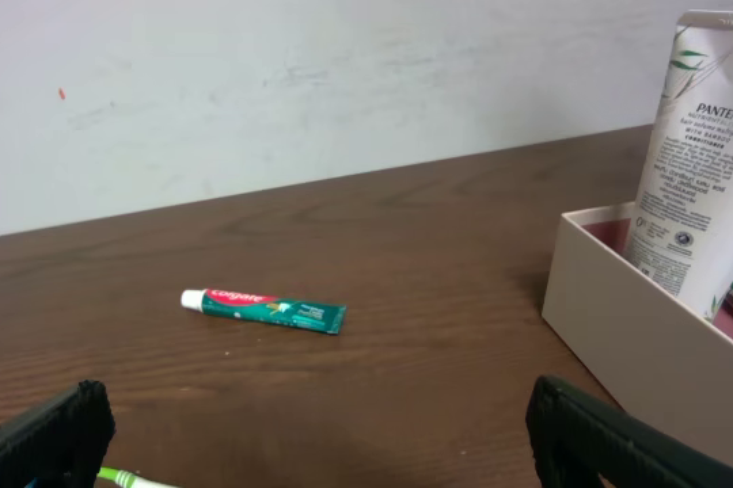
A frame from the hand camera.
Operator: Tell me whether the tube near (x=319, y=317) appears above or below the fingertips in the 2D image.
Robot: In the 2D image, the tube near (x=319, y=317) is above the fingertips.
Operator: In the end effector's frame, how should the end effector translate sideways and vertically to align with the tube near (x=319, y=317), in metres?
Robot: Move 0.01 metres right and 0.14 metres down.
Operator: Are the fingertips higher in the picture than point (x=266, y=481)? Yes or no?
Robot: Yes.
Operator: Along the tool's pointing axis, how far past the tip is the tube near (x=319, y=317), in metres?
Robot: That'd be 0.23 metres.
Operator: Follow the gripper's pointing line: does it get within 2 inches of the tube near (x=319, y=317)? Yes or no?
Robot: no
